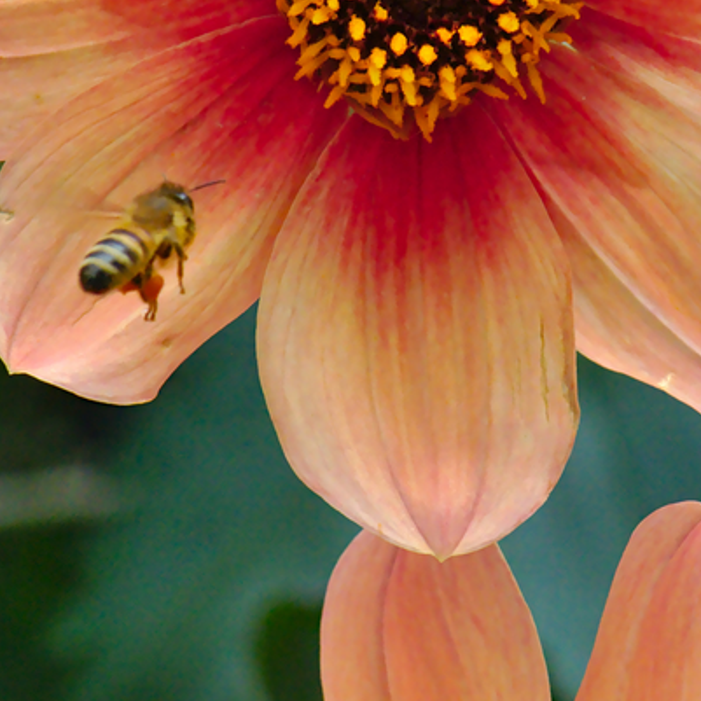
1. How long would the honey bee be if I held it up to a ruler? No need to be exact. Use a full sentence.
Physically, the honey bee is about 13mm in length.
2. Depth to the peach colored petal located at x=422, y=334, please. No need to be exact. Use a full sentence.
Measured from the camera, the peach colored petal located at x=422, y=334 is 224mm away.
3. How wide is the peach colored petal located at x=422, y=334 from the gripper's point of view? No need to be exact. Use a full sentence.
The peach colored petal located at x=422, y=334 is approximately 27mm in width.
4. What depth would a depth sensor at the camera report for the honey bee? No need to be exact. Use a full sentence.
The honey bee sits 211mm from the camera.
